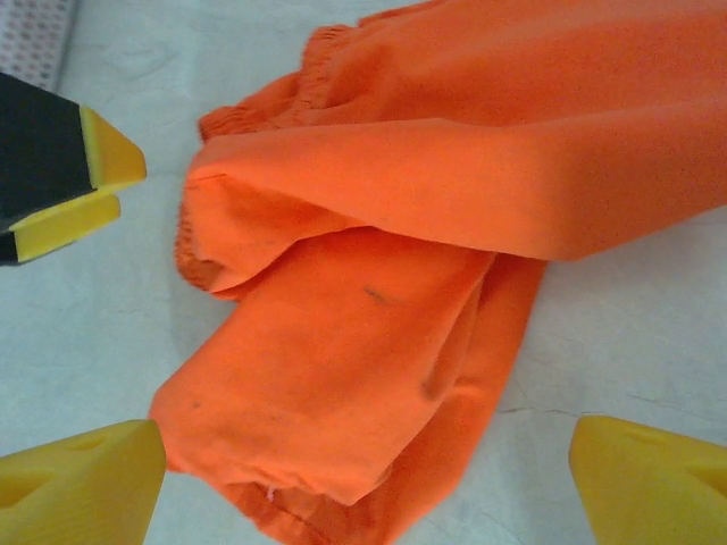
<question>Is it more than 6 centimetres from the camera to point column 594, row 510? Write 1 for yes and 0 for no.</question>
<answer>1</answer>
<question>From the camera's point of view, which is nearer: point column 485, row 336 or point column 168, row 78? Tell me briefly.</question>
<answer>Point column 485, row 336, I think.</answer>
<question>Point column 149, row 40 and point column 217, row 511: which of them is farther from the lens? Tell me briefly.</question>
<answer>Point column 149, row 40 sits farther back.</answer>
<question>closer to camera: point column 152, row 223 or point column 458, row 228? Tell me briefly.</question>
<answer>Point column 458, row 228 is closest.</answer>
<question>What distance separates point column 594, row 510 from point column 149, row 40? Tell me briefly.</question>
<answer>Roughly 49 centimetres.</answer>
